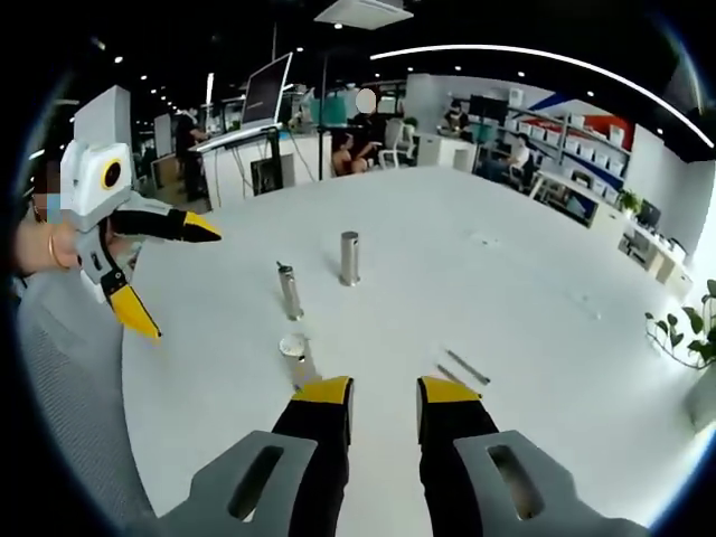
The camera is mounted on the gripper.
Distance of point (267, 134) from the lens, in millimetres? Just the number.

560

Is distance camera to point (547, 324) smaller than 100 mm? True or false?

False

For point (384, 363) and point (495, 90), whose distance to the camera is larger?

point (495, 90)

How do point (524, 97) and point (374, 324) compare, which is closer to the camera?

point (374, 324)

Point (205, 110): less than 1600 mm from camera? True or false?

False

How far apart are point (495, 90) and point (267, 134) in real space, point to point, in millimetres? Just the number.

5625

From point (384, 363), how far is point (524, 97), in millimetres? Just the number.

5925

